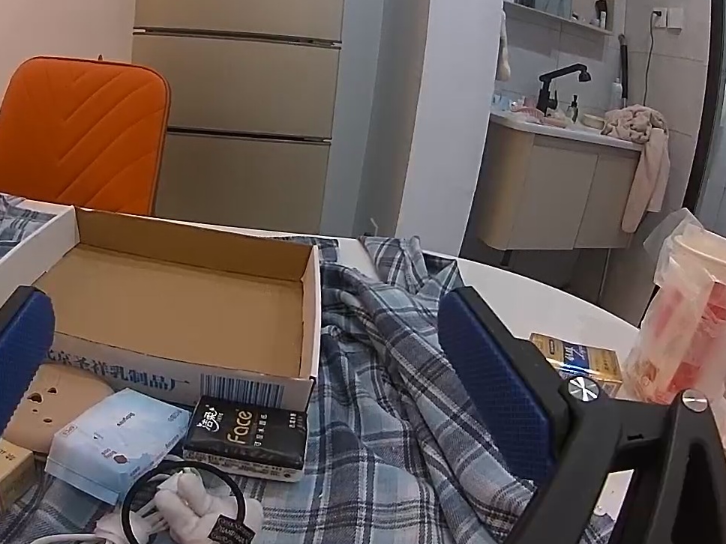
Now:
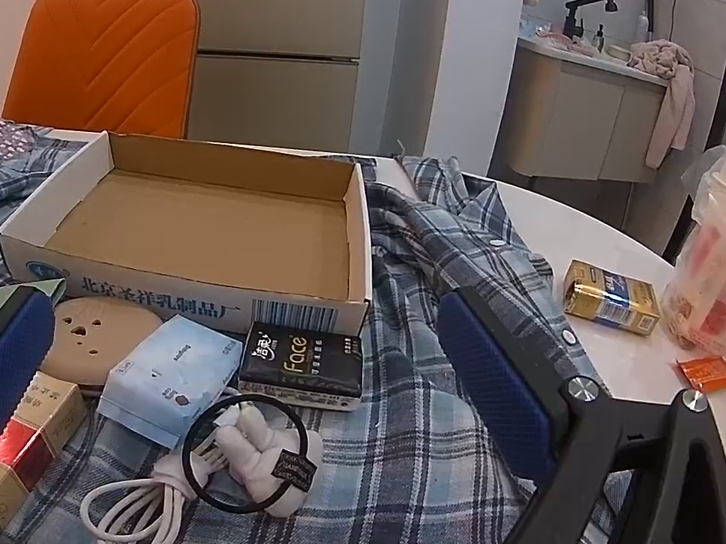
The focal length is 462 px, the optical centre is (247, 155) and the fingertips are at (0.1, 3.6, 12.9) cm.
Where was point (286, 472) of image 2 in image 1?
[222, 536]
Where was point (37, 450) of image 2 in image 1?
out of view
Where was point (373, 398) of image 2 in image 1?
[317, 470]
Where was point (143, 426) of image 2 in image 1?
[86, 484]
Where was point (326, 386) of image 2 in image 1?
[268, 457]
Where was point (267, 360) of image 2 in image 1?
[211, 431]
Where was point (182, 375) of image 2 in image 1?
[123, 438]
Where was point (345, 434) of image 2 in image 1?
[287, 504]
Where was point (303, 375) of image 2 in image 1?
[245, 447]
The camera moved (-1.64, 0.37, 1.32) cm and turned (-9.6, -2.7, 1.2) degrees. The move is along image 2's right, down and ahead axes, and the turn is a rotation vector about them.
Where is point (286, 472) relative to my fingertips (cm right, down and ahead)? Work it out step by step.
In image 1: (222, 536)
Lens distortion: too large to triangulate
Depth by eye ≈ 16.1 cm
Right of the camera ≈ 1.7 cm
Down from the camera ≈ 13.4 cm
Offset = (right, down, depth) − fingertips = (1.7, 13.4, 16.1) − (0.1, 3.6, 12.9) = (1.6, 9.8, 3.2) cm
If I closed now, would that point be between the fingertips? no
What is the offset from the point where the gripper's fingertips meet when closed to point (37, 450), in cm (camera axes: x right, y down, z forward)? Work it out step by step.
In image 1: out of view, so can't triangulate
Depth by eye ≈ 15.5 cm
Right of the camera ≈ -9.1 cm
Down from the camera ≈ 12.8 cm
Offset = (right, down, depth) − fingertips = (-9.1, 12.8, 15.5) − (0.1, 3.6, 12.9) = (-9.2, 9.2, 2.6) cm
If I closed now, would that point be between the fingertips? no
